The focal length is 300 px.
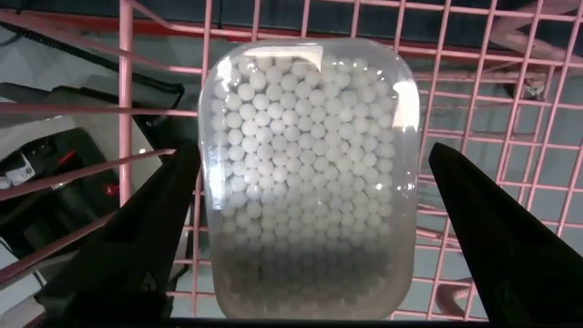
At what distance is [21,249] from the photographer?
556mm

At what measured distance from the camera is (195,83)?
709 mm

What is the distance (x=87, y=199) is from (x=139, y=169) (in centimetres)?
12.9

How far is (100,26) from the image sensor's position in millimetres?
663

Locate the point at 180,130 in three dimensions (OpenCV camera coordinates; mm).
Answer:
(-254, -82, 688)

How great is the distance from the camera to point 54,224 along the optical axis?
0.59 metres

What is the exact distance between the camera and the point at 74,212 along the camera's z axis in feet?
1.99

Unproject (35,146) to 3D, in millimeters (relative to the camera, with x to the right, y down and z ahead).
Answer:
(-509, -41, 591)

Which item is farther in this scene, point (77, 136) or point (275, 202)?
point (77, 136)

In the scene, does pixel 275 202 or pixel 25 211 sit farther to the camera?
pixel 25 211

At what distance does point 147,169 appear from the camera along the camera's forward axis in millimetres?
585

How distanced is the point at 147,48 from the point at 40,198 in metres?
0.39

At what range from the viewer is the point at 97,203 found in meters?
0.59

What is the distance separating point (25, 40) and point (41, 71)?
0.244ft

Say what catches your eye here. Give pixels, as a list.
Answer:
- clear rounded swab tub [310,219]

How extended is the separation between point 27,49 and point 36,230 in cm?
43.9

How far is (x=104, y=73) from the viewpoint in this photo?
2.255 ft
